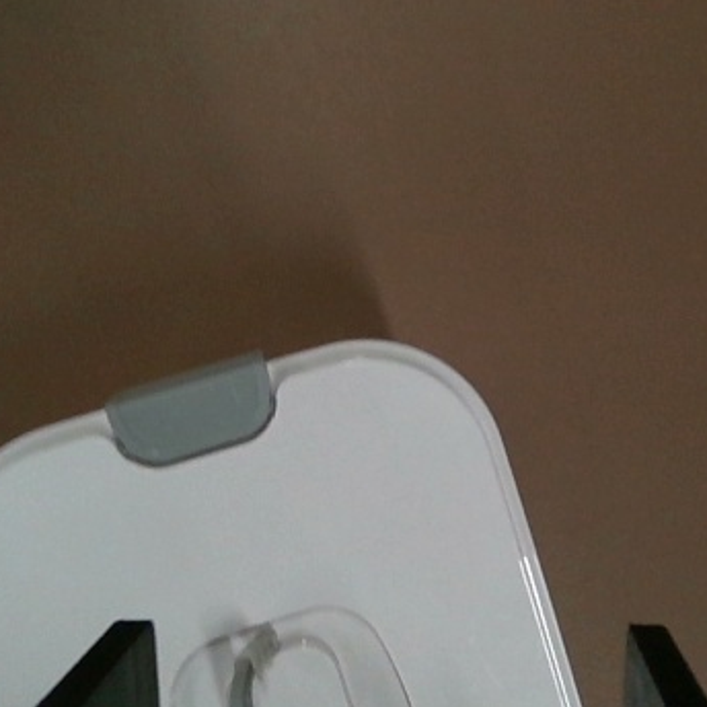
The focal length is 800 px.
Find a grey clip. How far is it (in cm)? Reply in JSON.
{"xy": [171, 420], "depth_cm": 31.2}
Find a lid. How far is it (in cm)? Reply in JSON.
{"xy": [307, 516], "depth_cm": 32.8}
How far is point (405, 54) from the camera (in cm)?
47.7
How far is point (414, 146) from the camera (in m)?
0.48
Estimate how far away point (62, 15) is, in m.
0.44
